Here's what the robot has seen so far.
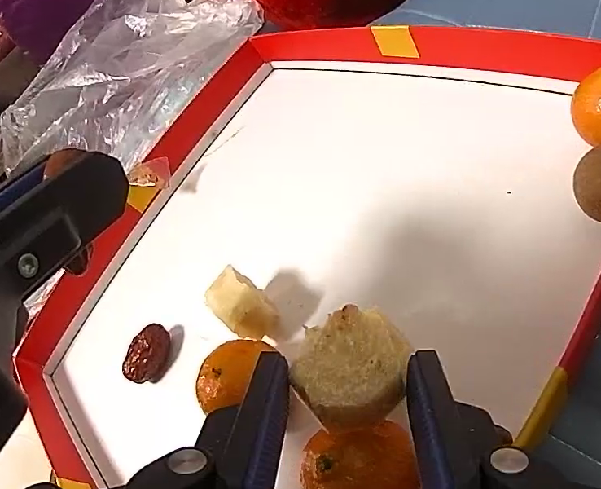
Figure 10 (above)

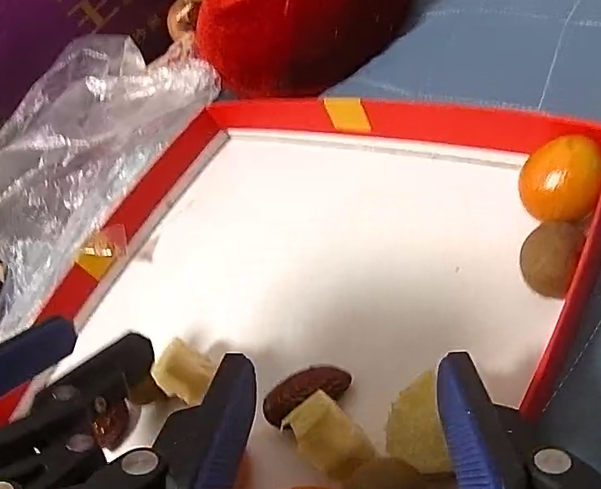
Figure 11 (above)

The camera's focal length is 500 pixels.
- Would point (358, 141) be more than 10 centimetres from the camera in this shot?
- yes
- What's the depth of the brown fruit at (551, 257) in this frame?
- It's roughly 14.1 centimetres from the lens.
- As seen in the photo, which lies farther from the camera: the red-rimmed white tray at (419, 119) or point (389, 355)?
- I think the red-rimmed white tray at (419, 119).
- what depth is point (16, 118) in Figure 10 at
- Looks like 44.5 centimetres.
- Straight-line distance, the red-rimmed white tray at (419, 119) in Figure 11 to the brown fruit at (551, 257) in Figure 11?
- The distance is about 9.8 centimetres.
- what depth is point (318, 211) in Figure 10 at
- Maybe 22.6 centimetres.
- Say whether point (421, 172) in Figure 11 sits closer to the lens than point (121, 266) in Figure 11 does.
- yes
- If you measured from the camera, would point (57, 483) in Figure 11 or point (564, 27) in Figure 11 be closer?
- Point (57, 483) in Figure 11 sits closer.
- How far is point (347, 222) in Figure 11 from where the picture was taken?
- 22.6 centimetres or so.
